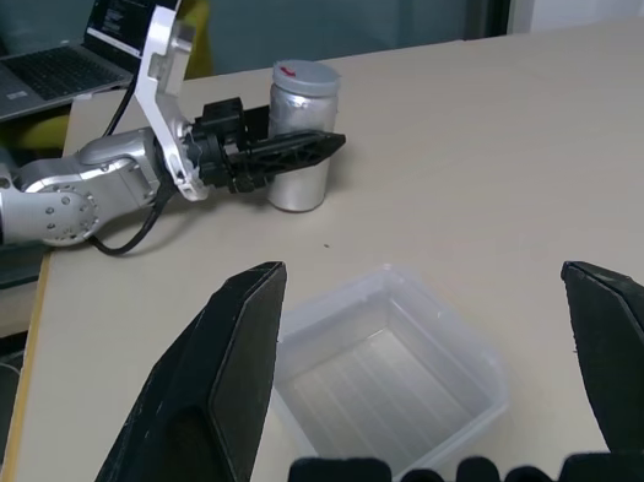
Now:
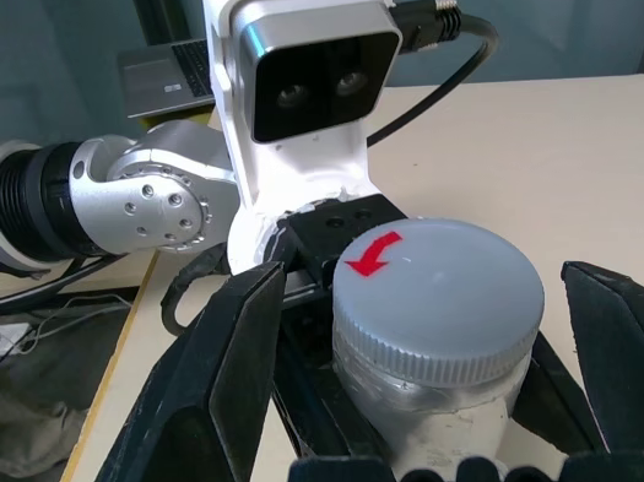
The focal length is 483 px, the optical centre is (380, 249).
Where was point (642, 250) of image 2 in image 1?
[472, 150]
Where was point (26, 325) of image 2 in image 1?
out of view
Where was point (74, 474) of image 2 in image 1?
[32, 373]
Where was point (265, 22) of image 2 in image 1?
out of view
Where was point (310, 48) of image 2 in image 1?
out of view
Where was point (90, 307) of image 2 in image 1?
out of view
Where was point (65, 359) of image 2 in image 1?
out of view
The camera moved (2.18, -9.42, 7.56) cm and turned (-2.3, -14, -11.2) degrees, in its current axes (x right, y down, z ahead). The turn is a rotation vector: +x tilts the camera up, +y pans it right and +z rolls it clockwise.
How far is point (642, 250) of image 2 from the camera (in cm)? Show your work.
Match in image 1: (472, 150)
Lens distortion: small
Without the rotation = (472, 150) rotated by (2.3, 14, 11.2) degrees = (626, 154)
Disparity in y = 154 − 250 = -96 px
Pixels from centre = 154 − 249 = -95 px
Depth = (focal length × move down − pixels from centre × move ahead) / disparity = (483 × (-9.42) − (-95) × 7.56) / (-96) = (-4549.86 − (-718.2)) / (-96) = -3831.66 / (-96) = 39.9 cm
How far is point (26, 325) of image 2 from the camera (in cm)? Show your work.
Match in image 1: out of view, so can't triangulate
Estimated depth ≈ 107.5 cm
